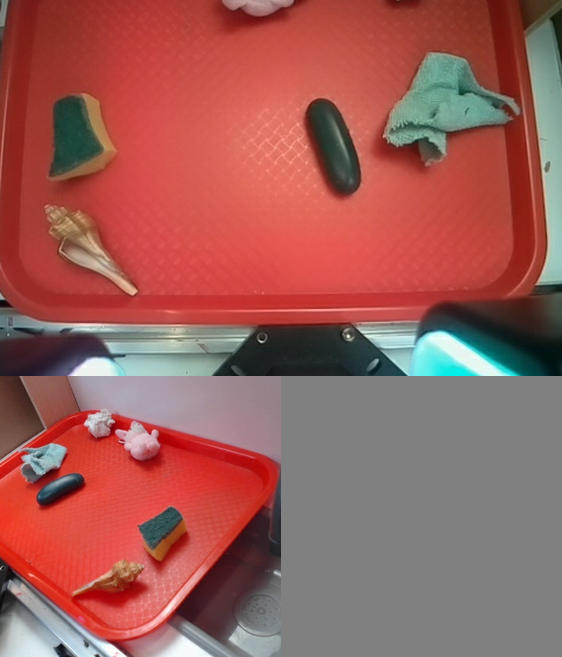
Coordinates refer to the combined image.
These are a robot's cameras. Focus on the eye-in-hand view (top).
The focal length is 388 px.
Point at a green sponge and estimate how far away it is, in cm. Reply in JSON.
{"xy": [77, 135], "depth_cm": 29.4}
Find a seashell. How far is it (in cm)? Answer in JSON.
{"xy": [88, 249], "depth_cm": 29.0}
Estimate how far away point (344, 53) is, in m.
0.32
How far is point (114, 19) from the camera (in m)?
0.32
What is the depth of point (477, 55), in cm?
32.8
